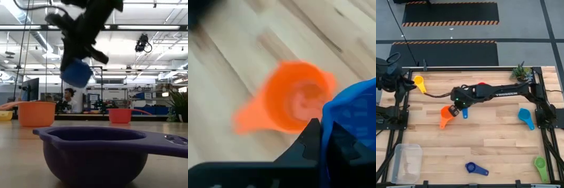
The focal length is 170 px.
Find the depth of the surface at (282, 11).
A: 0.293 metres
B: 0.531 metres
A: 0.293 metres
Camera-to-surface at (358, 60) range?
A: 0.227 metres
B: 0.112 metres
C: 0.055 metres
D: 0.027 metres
A: 0.227 metres
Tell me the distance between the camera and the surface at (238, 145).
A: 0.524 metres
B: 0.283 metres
B: 0.283 metres
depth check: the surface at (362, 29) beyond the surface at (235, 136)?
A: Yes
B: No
B: No
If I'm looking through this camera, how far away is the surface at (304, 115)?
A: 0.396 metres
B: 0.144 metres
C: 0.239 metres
C: 0.239 metres
